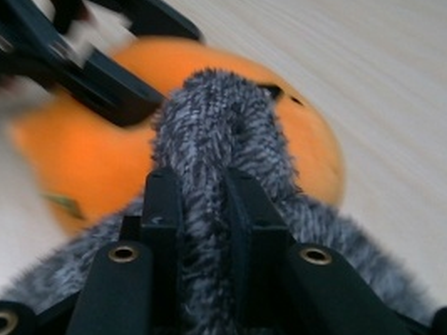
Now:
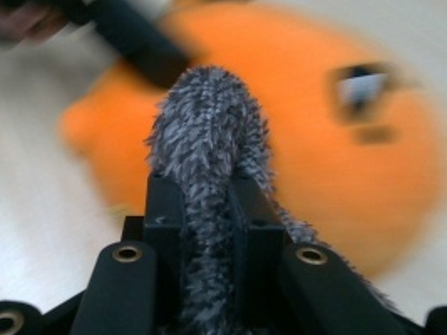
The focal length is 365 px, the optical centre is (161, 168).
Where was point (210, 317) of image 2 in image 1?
moved
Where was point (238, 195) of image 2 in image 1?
on the gripper
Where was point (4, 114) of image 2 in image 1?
out of view
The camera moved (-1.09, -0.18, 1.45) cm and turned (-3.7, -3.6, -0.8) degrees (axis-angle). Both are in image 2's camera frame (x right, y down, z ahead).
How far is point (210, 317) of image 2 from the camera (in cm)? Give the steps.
In image 1: it moved, so can't triangulate
Estimated depth ≈ 7.5 cm
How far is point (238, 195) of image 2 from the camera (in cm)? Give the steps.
In image 1: it moves with the camera, so can't triangulate
Estimated depth ≈ 8.4 cm
